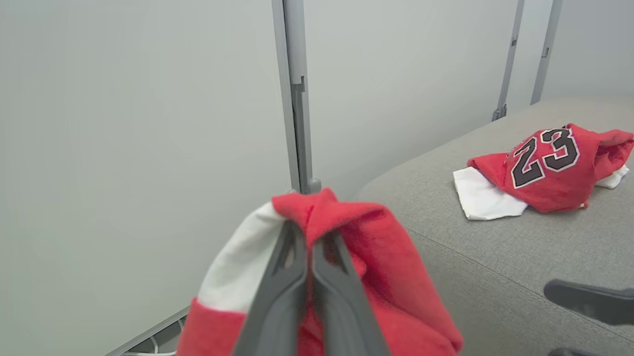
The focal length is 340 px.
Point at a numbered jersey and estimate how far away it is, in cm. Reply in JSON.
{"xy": [548, 173], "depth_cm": 44.2}
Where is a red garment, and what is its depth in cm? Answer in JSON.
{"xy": [423, 338], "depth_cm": 10.4}
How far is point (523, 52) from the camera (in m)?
1.293
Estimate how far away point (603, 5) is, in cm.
104.7
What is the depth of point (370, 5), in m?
0.787
